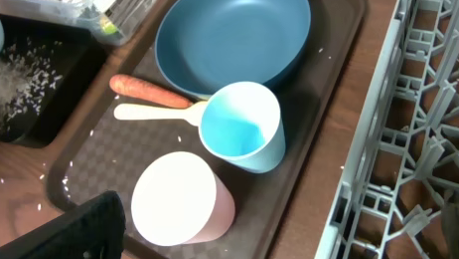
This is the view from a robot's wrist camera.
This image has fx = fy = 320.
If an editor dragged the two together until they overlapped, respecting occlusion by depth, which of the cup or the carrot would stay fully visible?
the cup
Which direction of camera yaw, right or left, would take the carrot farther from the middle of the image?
right
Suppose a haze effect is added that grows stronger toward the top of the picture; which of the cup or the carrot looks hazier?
the carrot
